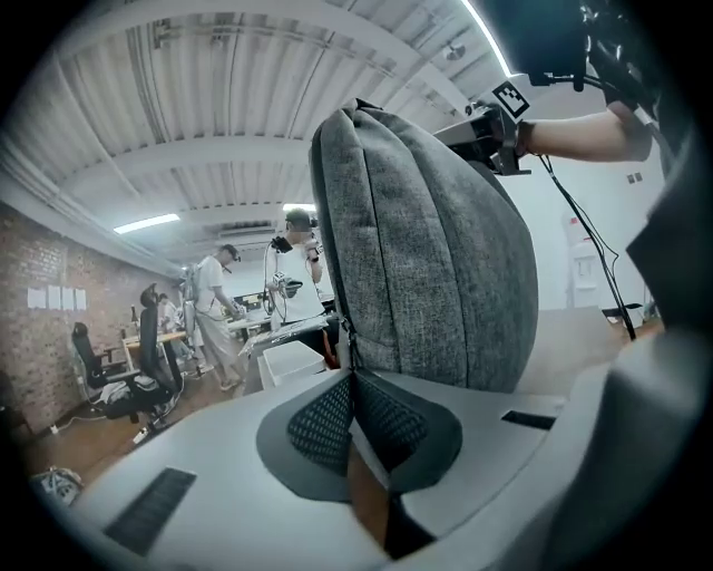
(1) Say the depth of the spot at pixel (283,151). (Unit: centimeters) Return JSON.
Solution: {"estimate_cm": 175.1}
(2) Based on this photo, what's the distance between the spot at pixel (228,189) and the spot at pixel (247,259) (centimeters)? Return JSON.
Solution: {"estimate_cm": 279.1}
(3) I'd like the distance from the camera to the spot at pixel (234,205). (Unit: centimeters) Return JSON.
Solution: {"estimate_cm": 285.2}
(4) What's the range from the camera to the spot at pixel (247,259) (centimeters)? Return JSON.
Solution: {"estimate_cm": 471.9}
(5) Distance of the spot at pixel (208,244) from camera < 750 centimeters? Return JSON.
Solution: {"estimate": true}
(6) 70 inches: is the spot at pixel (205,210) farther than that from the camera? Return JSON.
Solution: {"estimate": true}
